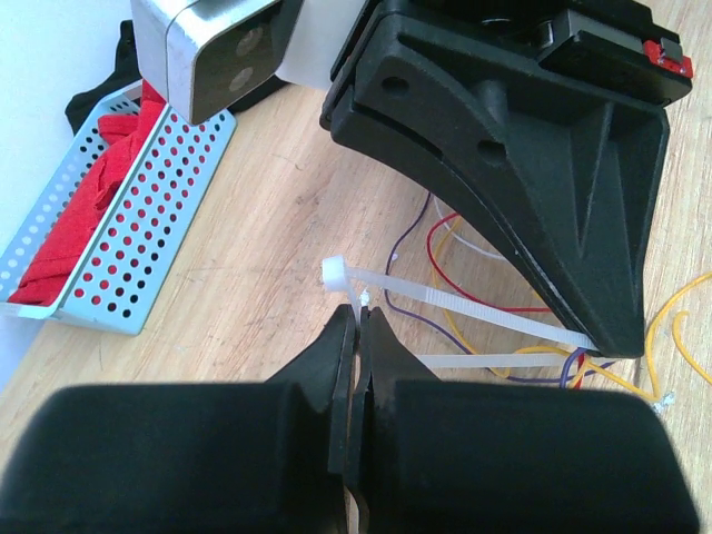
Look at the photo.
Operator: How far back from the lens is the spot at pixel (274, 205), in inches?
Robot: From the lens, the spot at pixel (274, 205) is about 15.7 in away.
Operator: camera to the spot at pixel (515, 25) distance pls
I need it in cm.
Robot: The z-distance from the camera to the spot at pixel (515, 25) is 12.3 cm.
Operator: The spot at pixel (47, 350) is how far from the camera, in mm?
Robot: The spot at pixel (47, 350) sits 498 mm from the camera.
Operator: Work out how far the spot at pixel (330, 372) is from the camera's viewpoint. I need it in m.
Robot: The spot at pixel (330, 372) sits 0.087 m from the camera.
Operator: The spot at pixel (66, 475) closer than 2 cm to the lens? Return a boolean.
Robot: false
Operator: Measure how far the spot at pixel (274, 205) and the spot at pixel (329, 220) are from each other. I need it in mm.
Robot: The spot at pixel (329, 220) lies at a distance from the spot at pixel (274, 205) of about 77 mm.
